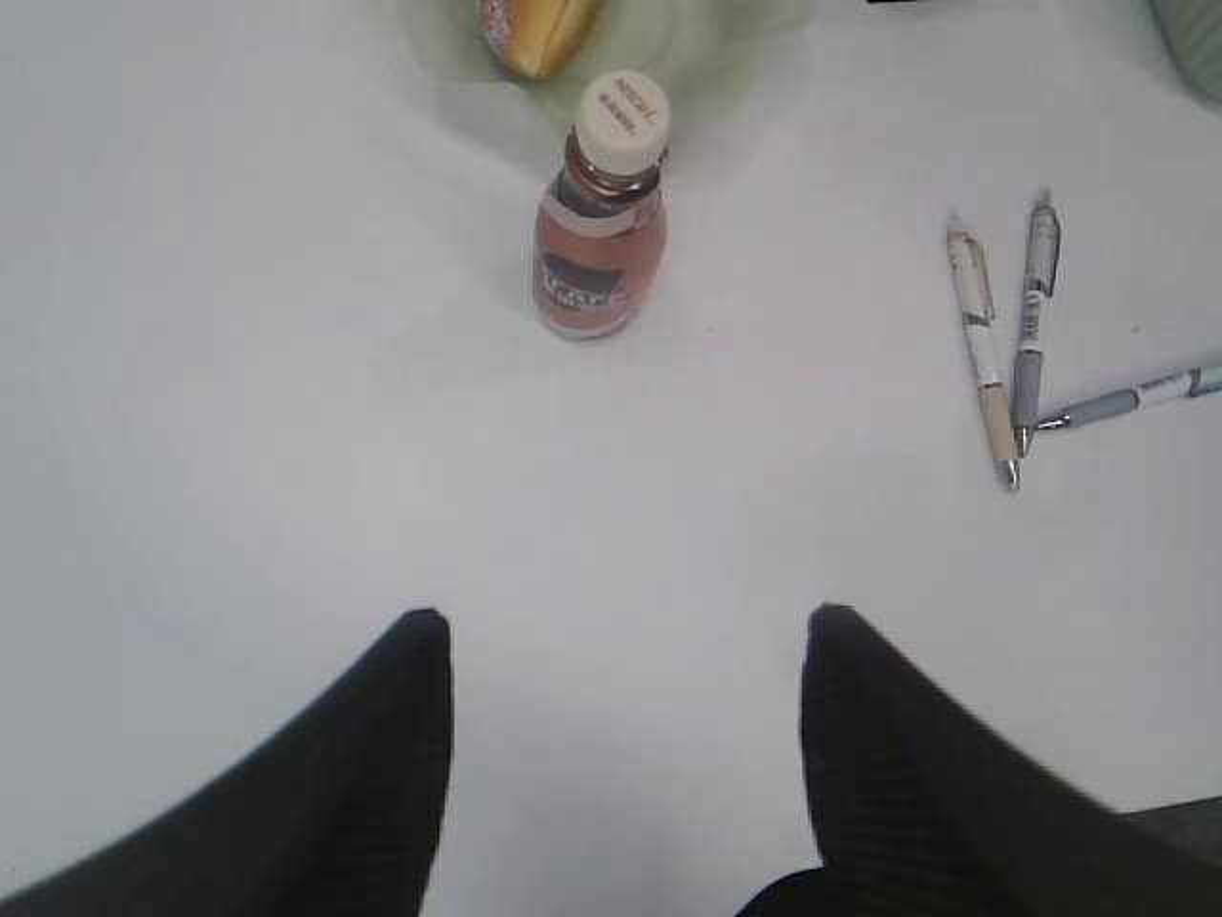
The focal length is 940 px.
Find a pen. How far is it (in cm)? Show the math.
Pixel: (969, 272)
Endpoints: (958, 215), (1013, 491)
Size in pixels = sqrt((1013 - 958)^2 + (491 - 215)^2) = 281 px
Actual size ≈ 15.1 cm
Depth = focal length * actual size / size in pixels = 940 * 15.1 / 281 = 50.5 cm
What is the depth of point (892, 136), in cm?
51.7
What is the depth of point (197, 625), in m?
0.425
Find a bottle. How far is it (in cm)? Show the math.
Pixel: (600, 228)
Endpoints: (544, 200), (664, 209)
Size in pixels = sqrt((664 - 544)^2 + (209 - 200)^2) = 120 px
Actual size ≈ 4.9 cm
Depth = focal length * actual size / size in pixels = 940 * 4.9 / 120 = 38.4 cm
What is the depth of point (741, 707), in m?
0.440
